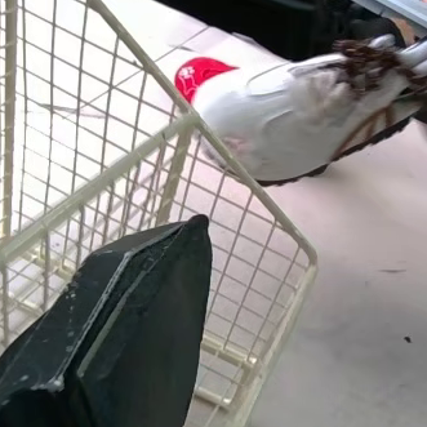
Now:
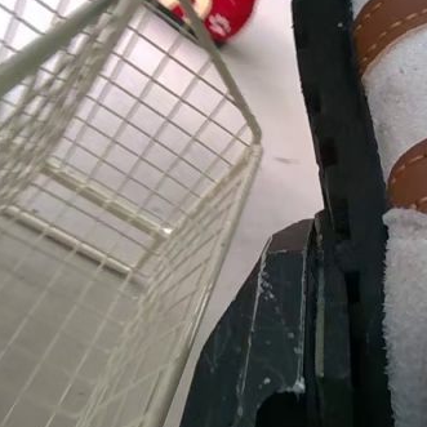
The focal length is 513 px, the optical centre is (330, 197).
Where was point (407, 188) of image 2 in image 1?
moved
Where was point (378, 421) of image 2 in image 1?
moved
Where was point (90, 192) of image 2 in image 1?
hidden
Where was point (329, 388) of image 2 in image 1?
on the gripper
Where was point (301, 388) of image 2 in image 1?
on the gripper
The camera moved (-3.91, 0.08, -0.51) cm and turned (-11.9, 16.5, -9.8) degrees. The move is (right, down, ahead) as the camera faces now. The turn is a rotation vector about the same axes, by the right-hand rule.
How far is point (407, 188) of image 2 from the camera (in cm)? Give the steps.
Same point in image 1: it moved, so can't triangulate
Depth by eye ≈ 7.4 cm
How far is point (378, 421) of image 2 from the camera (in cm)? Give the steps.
Same point in image 1: it moved, so can't triangulate
Depth by eye ≈ 6.7 cm
